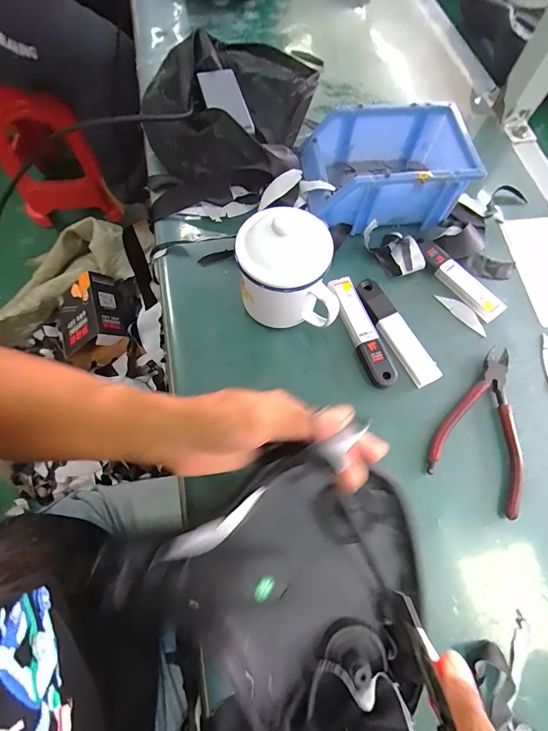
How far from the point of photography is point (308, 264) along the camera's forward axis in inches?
11.83

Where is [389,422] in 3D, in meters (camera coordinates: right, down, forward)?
(0.111, 0.055, 0.345)

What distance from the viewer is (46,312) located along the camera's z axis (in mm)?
787

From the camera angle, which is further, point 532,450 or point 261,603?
point 532,450

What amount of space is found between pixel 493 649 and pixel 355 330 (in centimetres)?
28.3

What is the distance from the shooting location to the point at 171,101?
48.7 cm

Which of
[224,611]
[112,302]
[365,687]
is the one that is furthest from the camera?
[112,302]

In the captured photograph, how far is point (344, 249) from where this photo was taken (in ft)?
1.396

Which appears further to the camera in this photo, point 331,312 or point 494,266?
point 494,266

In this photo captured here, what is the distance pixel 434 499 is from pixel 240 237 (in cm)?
29.0

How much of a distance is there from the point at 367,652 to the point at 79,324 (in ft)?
2.250

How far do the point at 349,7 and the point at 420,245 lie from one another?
2.365ft

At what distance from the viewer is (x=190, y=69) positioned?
46.2 centimetres

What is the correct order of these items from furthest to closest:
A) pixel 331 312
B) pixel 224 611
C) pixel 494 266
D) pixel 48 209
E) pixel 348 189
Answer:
pixel 48 209
pixel 494 266
pixel 348 189
pixel 331 312
pixel 224 611

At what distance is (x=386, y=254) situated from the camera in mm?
418

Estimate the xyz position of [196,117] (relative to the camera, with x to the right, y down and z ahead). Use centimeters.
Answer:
(-9.5, -30.4, 43.7)

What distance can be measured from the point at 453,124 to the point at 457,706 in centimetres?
53.3

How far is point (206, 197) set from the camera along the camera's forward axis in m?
0.424

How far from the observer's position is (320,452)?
221 mm

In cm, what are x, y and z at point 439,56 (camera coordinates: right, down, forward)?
(29.7, -55.6, 64.2)

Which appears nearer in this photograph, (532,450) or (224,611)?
(224,611)

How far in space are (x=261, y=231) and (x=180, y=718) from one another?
497 mm

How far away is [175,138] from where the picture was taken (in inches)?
17.38
